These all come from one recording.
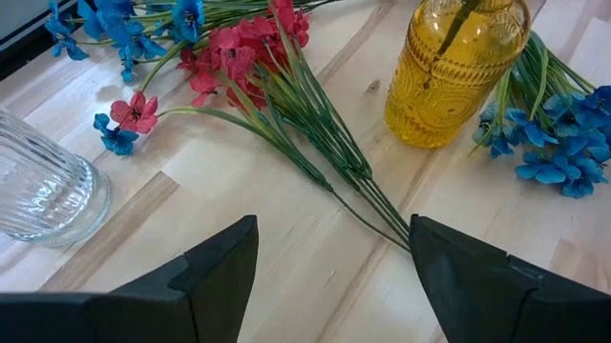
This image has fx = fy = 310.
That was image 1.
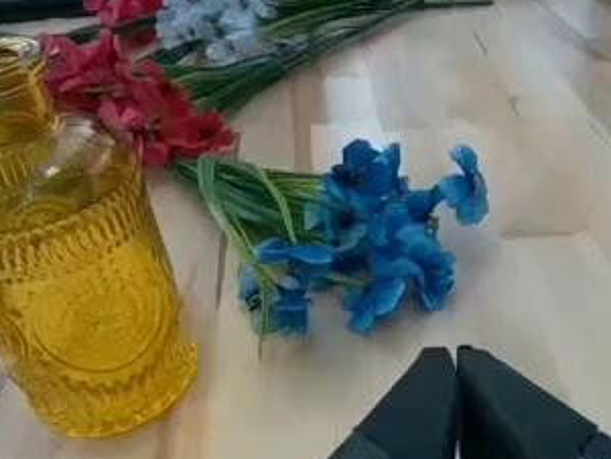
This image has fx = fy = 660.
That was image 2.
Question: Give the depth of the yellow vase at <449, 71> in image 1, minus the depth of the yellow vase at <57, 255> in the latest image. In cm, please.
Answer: -2.9 cm.

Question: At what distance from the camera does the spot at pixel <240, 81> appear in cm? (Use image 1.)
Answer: 24.9 cm.

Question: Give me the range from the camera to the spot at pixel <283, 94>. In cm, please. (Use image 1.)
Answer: 24.4 cm.

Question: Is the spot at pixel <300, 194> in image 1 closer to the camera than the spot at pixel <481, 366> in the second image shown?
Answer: No.

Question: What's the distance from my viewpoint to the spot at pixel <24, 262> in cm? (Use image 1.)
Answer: 21.0 cm.

